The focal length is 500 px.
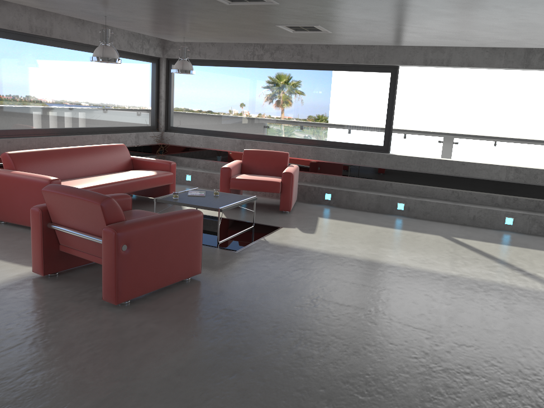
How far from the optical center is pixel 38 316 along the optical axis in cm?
378

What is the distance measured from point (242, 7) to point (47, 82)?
412cm

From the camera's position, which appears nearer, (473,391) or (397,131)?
(473,391)

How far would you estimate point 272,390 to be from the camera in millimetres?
2992

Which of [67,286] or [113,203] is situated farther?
[67,286]

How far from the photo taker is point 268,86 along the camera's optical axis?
9.45 m

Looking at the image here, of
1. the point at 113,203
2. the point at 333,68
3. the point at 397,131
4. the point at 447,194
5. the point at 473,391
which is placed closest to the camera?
the point at 473,391

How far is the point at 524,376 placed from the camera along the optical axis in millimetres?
3337

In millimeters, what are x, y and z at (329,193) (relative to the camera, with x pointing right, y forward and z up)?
(1007, 8698, 192)

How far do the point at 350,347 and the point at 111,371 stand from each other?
1.64 m

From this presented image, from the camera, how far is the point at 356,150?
29.1 ft

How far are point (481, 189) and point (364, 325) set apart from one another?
5035 millimetres

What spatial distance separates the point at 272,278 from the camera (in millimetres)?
4906

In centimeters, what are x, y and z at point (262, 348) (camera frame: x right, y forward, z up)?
(-7, 350, -102)

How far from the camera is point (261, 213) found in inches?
306

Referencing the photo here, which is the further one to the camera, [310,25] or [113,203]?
[310,25]

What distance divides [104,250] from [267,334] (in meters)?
1.45

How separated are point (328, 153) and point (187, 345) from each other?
606cm

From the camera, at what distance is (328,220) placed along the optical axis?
7.57 metres

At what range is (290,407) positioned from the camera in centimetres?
284

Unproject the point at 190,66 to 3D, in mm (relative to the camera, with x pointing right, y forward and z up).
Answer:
(-1306, 7965, 2205)

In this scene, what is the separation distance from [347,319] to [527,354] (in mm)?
1345

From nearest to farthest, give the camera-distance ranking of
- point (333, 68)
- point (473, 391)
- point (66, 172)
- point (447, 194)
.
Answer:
point (473, 391) < point (66, 172) < point (447, 194) < point (333, 68)
